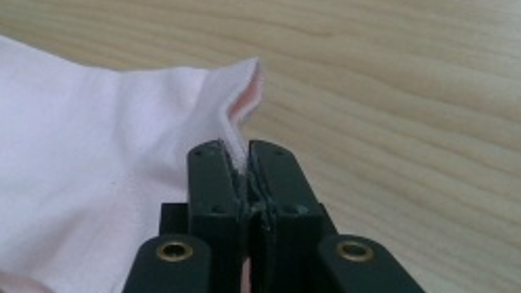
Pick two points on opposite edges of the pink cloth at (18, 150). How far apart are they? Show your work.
Physical size ≈ 9.3 cm
Opposite edges: (1, 288), (31, 50)
Apparent size = √((31 − 1)² + (288 − 50)²) = 240 px
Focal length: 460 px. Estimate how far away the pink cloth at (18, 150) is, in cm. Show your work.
Distance from the camera = focal length × physical size ÷ apparent size = 460 × 9.3 ÷ 240 = 17.8 cm
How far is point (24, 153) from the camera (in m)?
0.17
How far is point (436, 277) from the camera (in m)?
0.14
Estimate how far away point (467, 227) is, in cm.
14.3
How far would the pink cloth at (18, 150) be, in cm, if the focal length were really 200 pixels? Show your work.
Distance from the camera = focal length × physical size ÷ apparent size = 200 × 9.3 ÷ 240 = 7.8 cm
